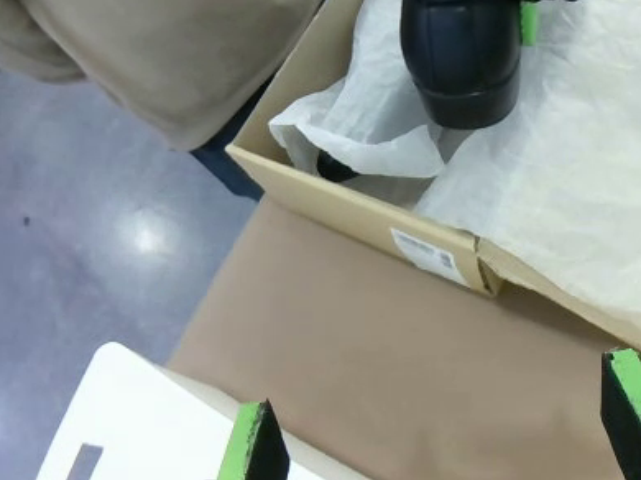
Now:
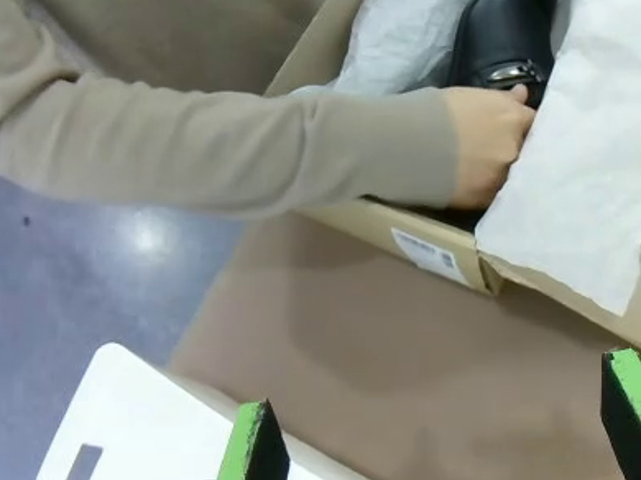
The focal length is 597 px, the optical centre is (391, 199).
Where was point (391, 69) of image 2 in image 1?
[396, 73]
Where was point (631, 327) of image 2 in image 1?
[630, 329]
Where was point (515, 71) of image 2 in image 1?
moved
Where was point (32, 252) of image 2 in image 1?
[32, 251]
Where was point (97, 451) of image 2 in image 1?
[98, 450]
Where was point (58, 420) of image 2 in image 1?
[58, 419]
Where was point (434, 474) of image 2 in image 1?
[433, 473]
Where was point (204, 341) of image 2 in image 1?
[204, 340]
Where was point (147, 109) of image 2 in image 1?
moved
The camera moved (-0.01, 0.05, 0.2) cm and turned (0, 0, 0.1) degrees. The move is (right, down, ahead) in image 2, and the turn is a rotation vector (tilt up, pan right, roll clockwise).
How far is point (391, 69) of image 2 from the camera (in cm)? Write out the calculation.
Match in image 1: (396, 73)
Lens distortion: small
With the camera's turn undone = (396, 73) rotated by (0, 0, -0.1) degrees = (396, 73)
Shift in x = 396 - 391 = 5 px, too small to triangulate
Depth ≈ 46.0 cm
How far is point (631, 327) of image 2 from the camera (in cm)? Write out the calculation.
Match in image 1: (630, 329)
Lens distortion: too large to triangulate
Depth ≈ 43.0 cm
